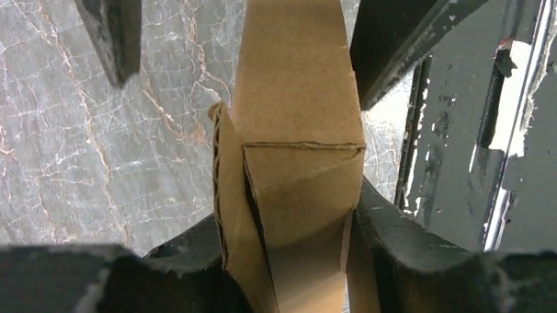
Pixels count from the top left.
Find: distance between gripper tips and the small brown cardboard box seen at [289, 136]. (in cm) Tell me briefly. The small brown cardboard box seen at [289, 136] lies roughly 7.4 cm from the fingertips.
